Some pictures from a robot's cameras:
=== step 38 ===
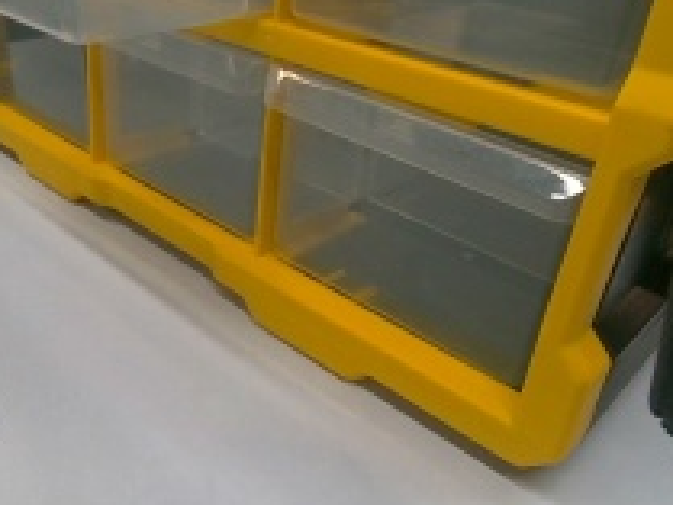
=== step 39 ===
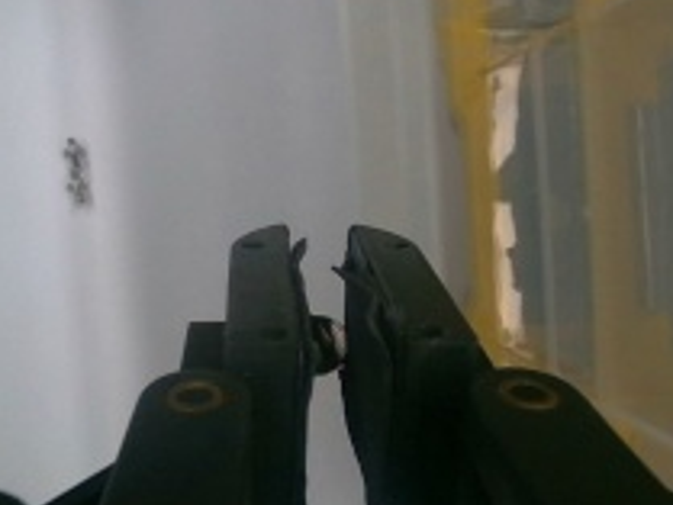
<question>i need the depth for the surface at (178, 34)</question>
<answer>Around 30.2 centimetres.</answer>
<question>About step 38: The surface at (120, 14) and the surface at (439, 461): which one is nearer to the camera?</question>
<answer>The surface at (120, 14).</answer>
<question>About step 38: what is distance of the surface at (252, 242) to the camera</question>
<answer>Around 29.1 centimetres.</answer>
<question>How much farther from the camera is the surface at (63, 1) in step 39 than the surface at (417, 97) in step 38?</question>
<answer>8.1 centimetres.</answer>
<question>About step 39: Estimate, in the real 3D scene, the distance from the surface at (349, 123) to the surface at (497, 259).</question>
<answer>Around 8.9 centimetres.</answer>
